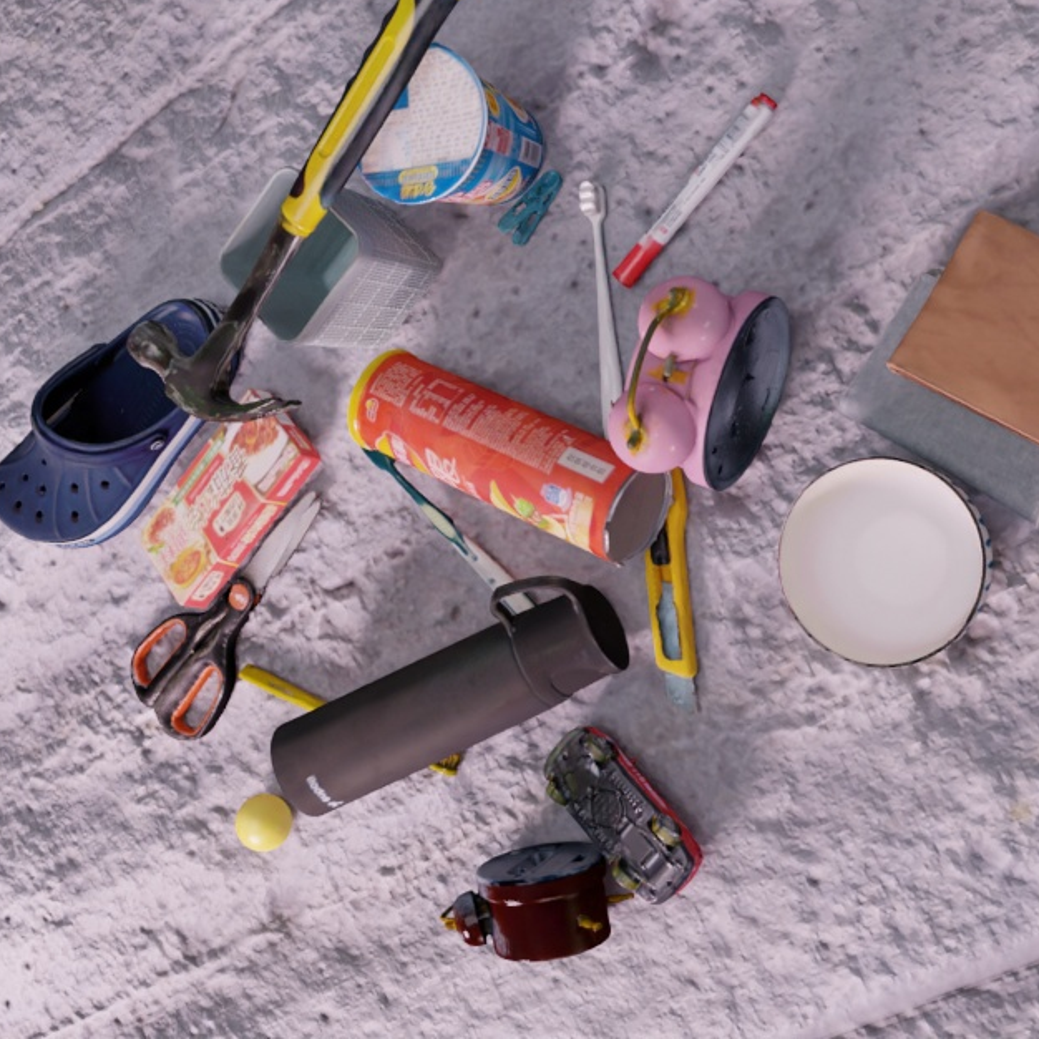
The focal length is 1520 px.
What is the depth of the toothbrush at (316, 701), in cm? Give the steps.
Edges: (238, 672), (459, 767)
Physical size parallel to the image plane ≈ 16.9 cm
Size in the image = √((459 - 238)² + (767 - 672)²) = 241 px
Distance from the camera = focal length · physical size / size in the image = 1520 · 16.9 / 241 = 106.6 cm
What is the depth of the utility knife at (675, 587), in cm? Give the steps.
Edges: (672, 470), (687, 707)
Physical size parallel to the image plane ≈ 14.8 cm
Size in the image = √((687 - 672)² + (707 - 470)²) = 237 px
Distance from the camera = focal length · physical size / size in the image = 1520 · 14.8 / 237 = 94.9 cm
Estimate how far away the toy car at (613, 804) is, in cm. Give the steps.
Edges: (561, 738), (680, 890)
Physical size parallel to the image plane ≈ 12.0 cm
Size in the image = √((680 - 561)² + (890 - 738)²) = 193 px
Distance from the camera = focal length · physical size / size in the image = 1520 · 12.0 / 193 = 94.5 cm
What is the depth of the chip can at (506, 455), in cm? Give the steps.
Edges: (356, 381), (663, 523)
Physical size parallel to the image plane ≈ 21.5 cm
Size in the image = √((663 - 356)² + (523 - 381)²) = 338 px
Distance from the camera = focal length · physical size / size in the image = 1520 · 21.5 / 338 = 96.7 cm
